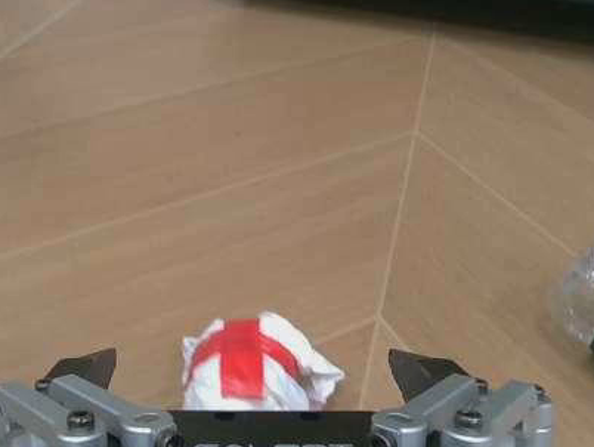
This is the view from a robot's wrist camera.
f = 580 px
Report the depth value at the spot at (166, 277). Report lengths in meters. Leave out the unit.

0.332

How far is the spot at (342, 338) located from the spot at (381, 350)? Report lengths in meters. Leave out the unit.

0.021

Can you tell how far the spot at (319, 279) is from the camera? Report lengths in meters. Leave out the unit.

0.342

